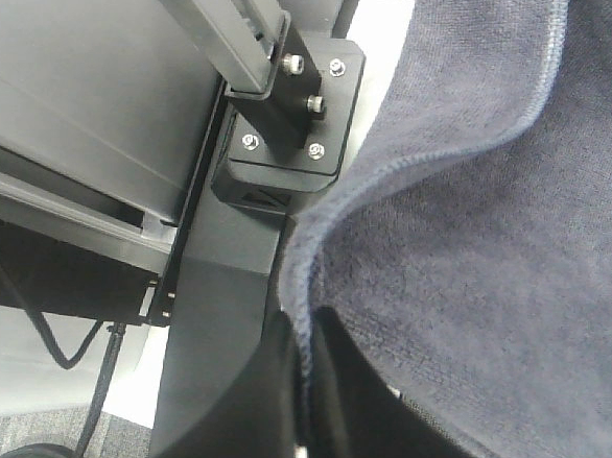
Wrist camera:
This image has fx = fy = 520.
is point (206, 191) more distant from the lens than point (19, 435) Answer: No
Determine whether point (167, 205) or point (320, 415) is closer to the camera. Answer: point (320, 415)
Can you see whether point (99, 187) or point (14, 326) is farther from the camera? Answer: point (14, 326)
How far from point (14, 326) is point (19, 435)? Answer in centimeters. Just the number. Answer: 99.3
i need the depth for point (178, 432)
Answer in centimeters. Just the number. Answer: 31.7
In three-dimensional space, how far apart are point (178, 432) and point (167, 205)? Answer in centimeters. Just the number. Answer: 14.1
